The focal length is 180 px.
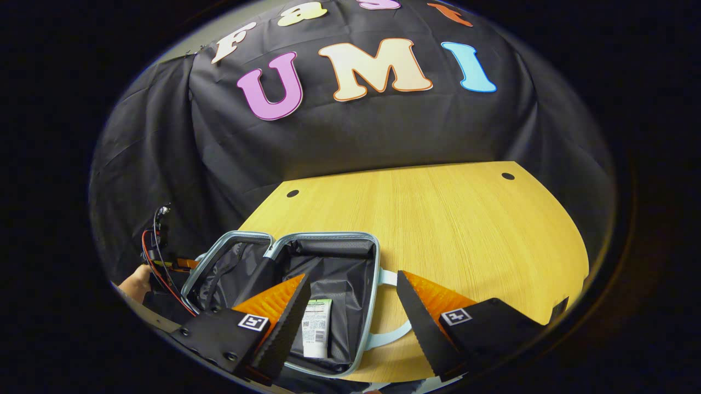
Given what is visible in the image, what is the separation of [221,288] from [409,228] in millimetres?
524

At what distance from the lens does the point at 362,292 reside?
0.966ft

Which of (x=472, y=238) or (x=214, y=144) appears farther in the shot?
(x=214, y=144)

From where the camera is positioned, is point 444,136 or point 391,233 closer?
point 391,233

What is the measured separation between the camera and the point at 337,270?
0.349 meters

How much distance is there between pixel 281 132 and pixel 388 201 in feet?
1.667

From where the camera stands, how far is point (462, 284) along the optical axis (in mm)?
248

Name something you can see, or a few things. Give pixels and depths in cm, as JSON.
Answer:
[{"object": "wooden table", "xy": [438, 219], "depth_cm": 41.1}, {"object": "white skin care tube", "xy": [317, 328], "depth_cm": 23.3}, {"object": "light blue suitcase", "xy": [374, 285], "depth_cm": 24.4}]

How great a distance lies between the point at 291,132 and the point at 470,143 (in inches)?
29.16

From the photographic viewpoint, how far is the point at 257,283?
11.22 inches

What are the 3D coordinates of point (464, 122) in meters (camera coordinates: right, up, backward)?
(0.456, 0.363, -0.523)

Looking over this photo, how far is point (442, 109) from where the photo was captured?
51.0 cm

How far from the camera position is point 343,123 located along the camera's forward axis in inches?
22.82

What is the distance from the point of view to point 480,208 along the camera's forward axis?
402 mm

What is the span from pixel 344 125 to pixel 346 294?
0.595 meters

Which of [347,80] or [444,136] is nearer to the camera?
[347,80]

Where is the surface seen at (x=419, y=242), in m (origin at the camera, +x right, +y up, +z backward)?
(0.154, -0.103, -0.363)

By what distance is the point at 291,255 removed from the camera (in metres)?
0.400
